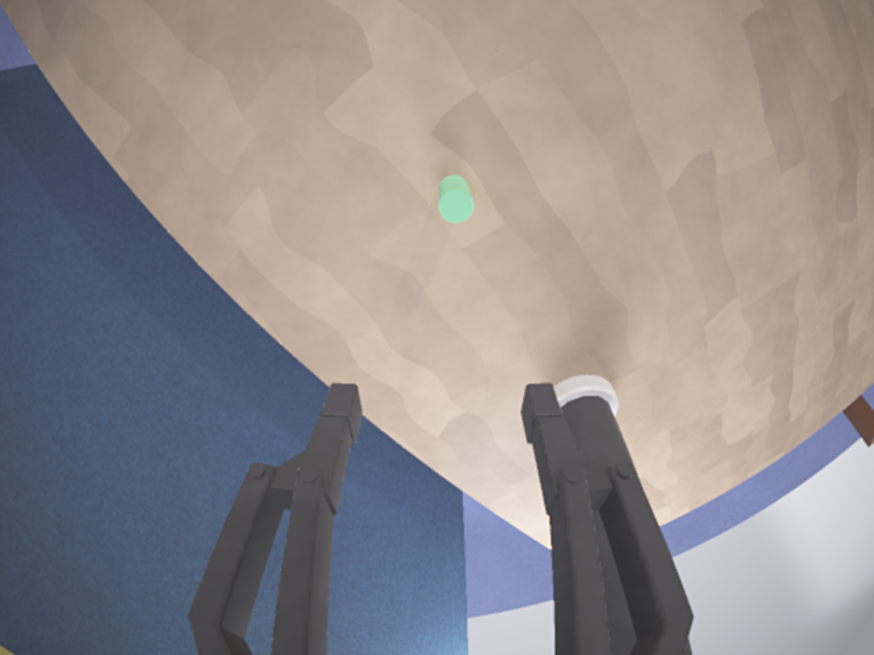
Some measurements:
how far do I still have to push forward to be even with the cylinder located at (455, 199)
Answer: 148 mm
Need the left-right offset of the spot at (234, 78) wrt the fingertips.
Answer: 158 mm to the left
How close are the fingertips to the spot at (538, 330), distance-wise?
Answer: 243 mm
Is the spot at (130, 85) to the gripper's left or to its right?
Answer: left
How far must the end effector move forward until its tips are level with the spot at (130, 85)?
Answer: 193 mm
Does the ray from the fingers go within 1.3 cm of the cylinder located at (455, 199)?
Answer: no
